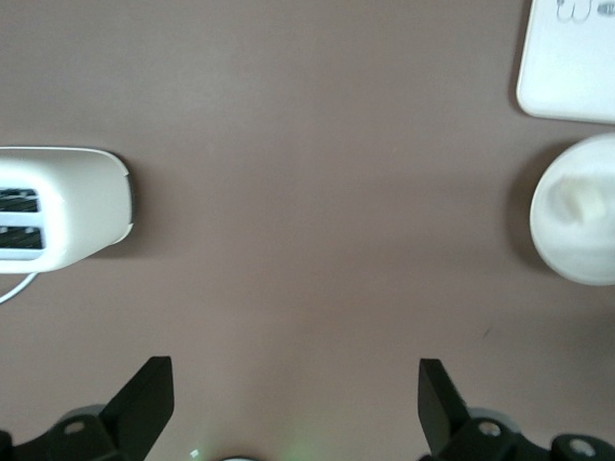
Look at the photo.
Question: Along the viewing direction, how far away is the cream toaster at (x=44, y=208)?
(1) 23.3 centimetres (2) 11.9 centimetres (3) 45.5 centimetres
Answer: 3

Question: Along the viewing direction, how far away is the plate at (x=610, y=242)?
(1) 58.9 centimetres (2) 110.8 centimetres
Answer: 1

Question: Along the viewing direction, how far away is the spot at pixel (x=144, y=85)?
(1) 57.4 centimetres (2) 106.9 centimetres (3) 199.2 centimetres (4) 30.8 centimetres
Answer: 1

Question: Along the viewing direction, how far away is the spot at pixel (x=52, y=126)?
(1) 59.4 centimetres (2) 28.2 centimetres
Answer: 1

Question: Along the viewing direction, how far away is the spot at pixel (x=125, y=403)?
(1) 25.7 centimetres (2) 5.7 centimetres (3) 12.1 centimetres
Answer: 3

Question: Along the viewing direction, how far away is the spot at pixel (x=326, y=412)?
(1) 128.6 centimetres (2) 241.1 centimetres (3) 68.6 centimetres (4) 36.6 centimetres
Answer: 3

